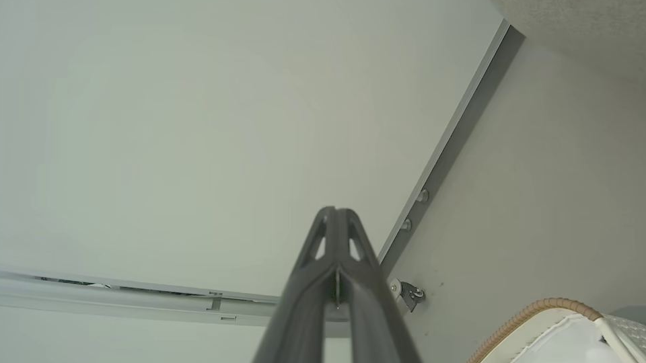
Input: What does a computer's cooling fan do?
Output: It moves air through the computer to carry heat away from its parts.
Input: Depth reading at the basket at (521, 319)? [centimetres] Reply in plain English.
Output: About 37.9 centimeters from the camera.
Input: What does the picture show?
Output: It shows a grey gripper in front of a large white panel with a metal edge, next to a pale wall.
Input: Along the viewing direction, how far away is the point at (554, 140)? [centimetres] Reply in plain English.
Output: The camera is 54.9 centimeters from the point at (554, 140).
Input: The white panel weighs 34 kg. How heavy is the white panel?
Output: The white panel weighs 34 kg.
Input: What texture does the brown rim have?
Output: The brown rim has a ridged, woven or wrapped texture.
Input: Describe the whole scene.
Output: A grey gripper points up from the bottom centre toward a large, plain white panel with a metal frame. Beside the panel is a pale wall, and a white item with a brown rim is partly visible in the bottom right corner. The view appears tilted.
